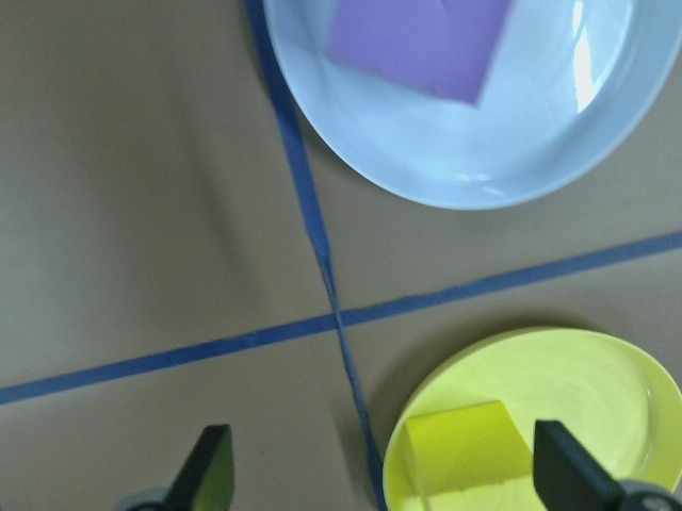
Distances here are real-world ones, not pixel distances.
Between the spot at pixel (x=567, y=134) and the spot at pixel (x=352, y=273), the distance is 14.0 centimetres.
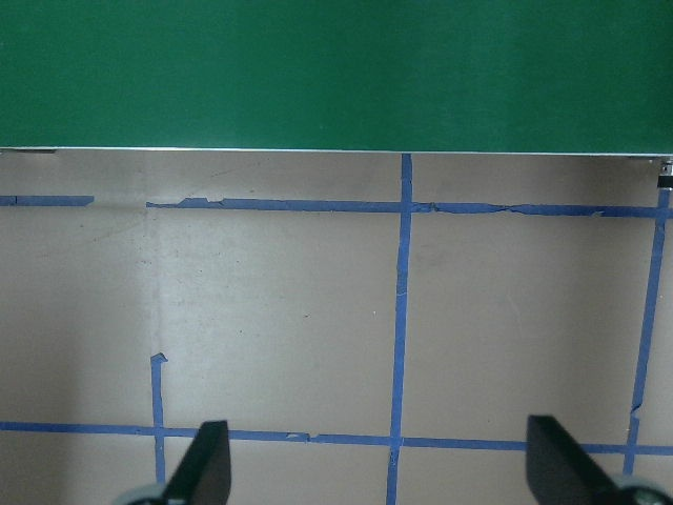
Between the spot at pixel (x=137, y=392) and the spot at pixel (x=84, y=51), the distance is 32.9 centimetres.
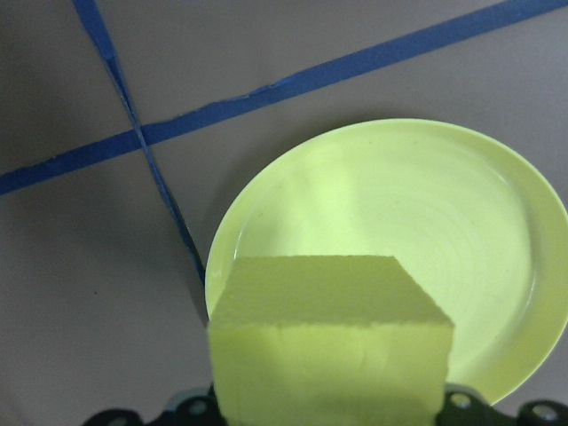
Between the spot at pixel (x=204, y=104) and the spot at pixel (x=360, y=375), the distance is 16.0 centimetres.
